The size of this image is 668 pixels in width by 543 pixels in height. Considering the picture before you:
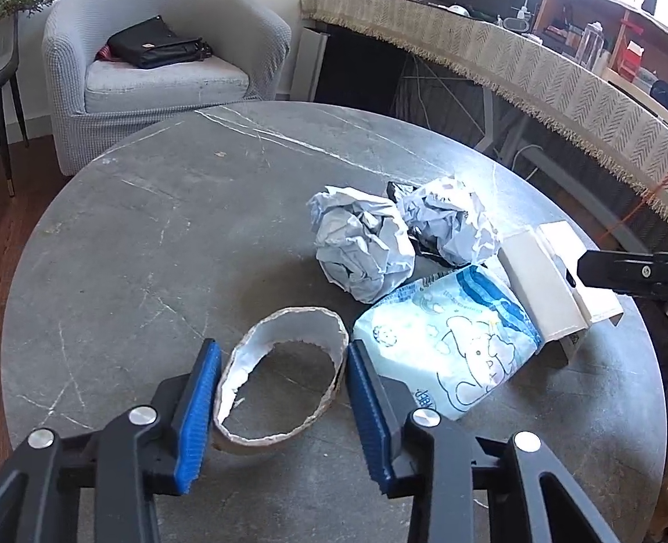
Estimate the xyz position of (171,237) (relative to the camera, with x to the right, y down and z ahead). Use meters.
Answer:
(-0.084, -0.017, 0.171)

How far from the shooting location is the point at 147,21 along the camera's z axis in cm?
93.3

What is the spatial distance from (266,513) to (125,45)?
50.01 inches

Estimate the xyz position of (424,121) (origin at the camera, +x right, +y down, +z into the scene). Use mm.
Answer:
(448, -703, 1558)

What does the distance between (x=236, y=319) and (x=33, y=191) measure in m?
1.203

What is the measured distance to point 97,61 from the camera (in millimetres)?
835

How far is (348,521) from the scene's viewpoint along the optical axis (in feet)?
0.331

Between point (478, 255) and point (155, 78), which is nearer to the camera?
point (478, 255)

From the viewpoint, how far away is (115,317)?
130mm

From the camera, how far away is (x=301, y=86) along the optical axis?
4.873 feet

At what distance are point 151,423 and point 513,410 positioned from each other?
0.517ft

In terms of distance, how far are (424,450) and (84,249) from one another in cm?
17.3

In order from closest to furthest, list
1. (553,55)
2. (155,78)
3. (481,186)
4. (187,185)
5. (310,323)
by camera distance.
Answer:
(310,323) → (187,185) → (481,186) → (553,55) → (155,78)

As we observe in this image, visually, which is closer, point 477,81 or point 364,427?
point 364,427

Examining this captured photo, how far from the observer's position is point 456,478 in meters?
0.060

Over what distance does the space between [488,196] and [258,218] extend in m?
0.226

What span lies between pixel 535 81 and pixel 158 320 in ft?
3.120

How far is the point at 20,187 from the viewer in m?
0.841

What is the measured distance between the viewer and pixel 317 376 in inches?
5.51

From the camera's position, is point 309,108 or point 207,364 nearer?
point 207,364

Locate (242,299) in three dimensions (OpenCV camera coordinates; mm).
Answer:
(-41, 13, 157)

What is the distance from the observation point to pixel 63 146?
0.720 m

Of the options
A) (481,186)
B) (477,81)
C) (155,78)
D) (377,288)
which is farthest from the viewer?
(477,81)
